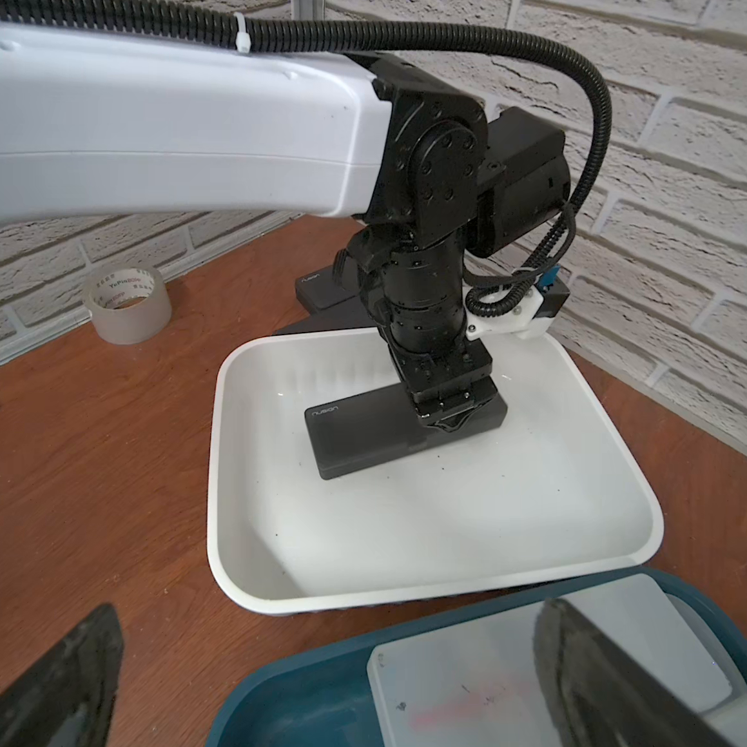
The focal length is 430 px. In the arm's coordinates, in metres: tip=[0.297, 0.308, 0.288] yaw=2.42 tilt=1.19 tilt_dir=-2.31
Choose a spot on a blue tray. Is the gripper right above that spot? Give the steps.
Blue tray: at (292, 709)
Going straight down, the gripper lands at: (318, 743)
Gap right in the image: about -0.019 m
Gap up in the image: about 0.017 m
Image right, in the arm's axes = (cos(yaw), sin(yaw)) = (cos(2.42), sin(2.42)) = (-0.751, 0.661)
Image up, in the arm's axes = (-sin(yaw), cos(yaw)) = (-0.661, -0.751)
Move = gap right * image right + gap up * image up = -0.019 * (-0.751, 0.661) + 0.017 * (-0.661, -0.751) = (0.003, -0.025) m
Target = tip + move = (0.297, 0.308) + (0.003, -0.025) = (0.300, 0.283) m
Distance to move = sqrt(0.003^2 + (-0.025)^2) = 0.025 m
Lined up (within 0.02 m)? 0.025 >= 0.02, so no
